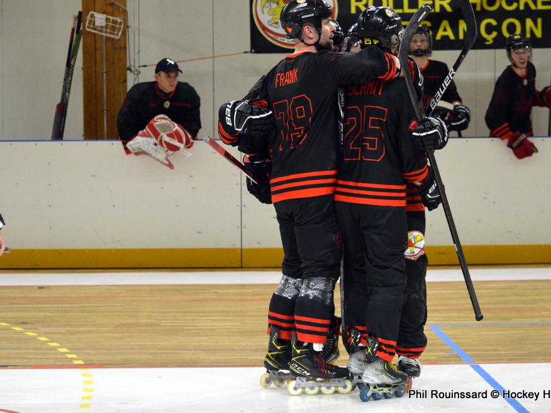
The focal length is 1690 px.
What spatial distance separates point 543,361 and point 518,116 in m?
7.20

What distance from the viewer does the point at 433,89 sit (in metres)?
14.2

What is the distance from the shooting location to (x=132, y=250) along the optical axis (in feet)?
48.2

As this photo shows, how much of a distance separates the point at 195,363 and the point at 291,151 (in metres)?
1.53

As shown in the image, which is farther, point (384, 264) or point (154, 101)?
point (154, 101)

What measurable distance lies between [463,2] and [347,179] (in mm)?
1025

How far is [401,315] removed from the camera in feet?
23.1

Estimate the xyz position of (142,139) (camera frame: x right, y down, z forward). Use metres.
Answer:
(-1.11, -0.56, 14.11)

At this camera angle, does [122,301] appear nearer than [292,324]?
No

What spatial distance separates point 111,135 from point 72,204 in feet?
8.25

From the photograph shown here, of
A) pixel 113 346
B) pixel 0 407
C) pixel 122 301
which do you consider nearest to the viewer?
pixel 0 407

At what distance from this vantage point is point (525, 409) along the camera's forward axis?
626cm

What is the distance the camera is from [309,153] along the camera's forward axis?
6.82m

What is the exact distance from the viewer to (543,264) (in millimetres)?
14705

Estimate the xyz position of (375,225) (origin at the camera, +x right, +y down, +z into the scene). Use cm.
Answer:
(39, 8, 668)

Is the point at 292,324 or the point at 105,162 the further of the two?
the point at 105,162

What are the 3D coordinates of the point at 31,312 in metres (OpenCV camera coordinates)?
(-1.55, 0.67, 10.75)

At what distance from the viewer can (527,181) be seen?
14.6 m

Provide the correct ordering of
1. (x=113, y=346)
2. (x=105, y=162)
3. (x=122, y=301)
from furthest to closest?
(x=105, y=162)
(x=122, y=301)
(x=113, y=346)

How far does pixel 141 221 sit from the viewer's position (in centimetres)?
1460

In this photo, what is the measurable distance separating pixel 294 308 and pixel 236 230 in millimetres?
7462

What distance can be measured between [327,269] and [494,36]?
10.7 metres

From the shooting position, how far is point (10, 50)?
1832cm
